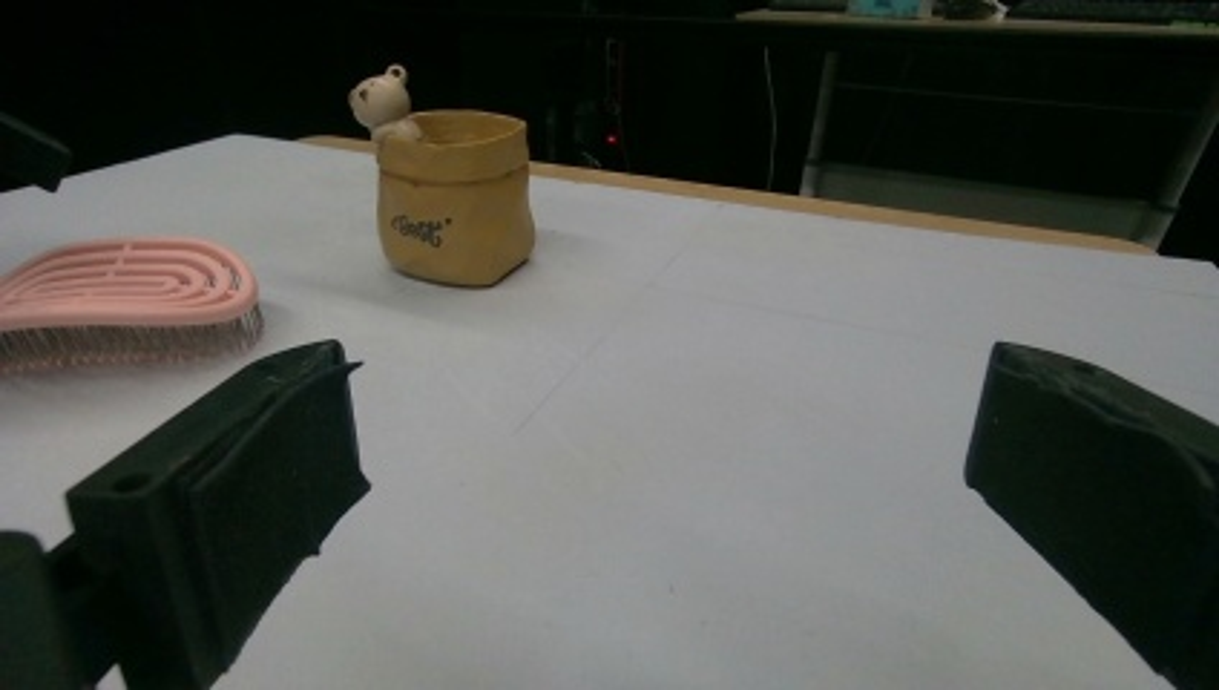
Camera stays still; the pink plastic oval hairbrush moves. Right or left to be horizontally centred?
Answer:
right
Which way, left or right, should the small tan pot near [455, 219] be dragged across the image to reach the pink plastic oval hairbrush?
Answer:
left
With the gripper camera view in mind, would the small tan pot near [455, 219] be narrower than 1.7 inches? Return a boolean.
Answer:
false
